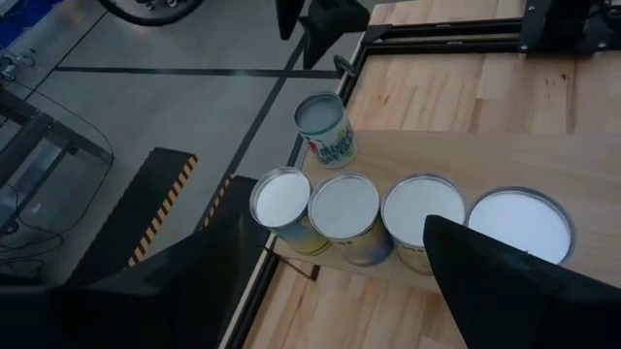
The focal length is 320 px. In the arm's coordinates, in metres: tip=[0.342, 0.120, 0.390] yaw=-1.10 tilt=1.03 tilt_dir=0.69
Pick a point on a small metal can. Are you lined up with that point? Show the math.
Small metal can: at (320, 117)
Where the gripper would land if lowered straight down: below the picture
Error right in the picture ≈ -0.055 m
Error up in the picture ≈ 0.225 m
Picture right, in the arm's axes = (cos(yaw), sin(yaw)) = (cos(-1.10), sin(-1.10)) = (0.454, -0.891)
Picture up, in the arm's axes = (-sin(yaw), cos(yaw)) = (0.891, 0.454)
Move = error right × picture right + error up × picture up = -0.055 × (0.454, -0.891) + 0.225 × (0.891, 0.454) = (0.176, 0.151) m
Target = tip + move = (0.342, 0.120) + (0.176, 0.151) = (0.518, 0.271) m
Distance to move = √(0.176² + 0.151²) = 0.232 m
Lined up (within 0.02 m)? 0.232 ≥ 0.02, so no
